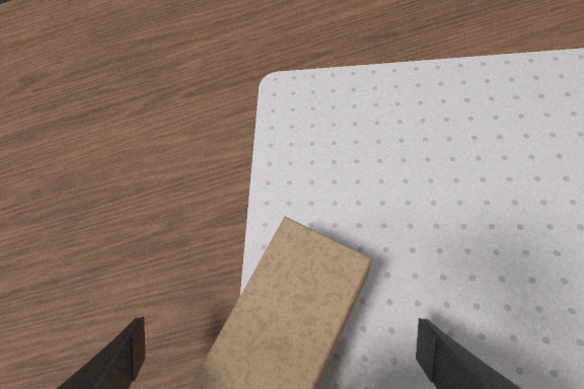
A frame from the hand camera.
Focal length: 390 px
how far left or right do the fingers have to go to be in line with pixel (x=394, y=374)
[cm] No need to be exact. Right by 5 cm.
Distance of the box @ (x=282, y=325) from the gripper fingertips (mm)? 5 mm.
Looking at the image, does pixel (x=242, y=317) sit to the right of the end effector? No.
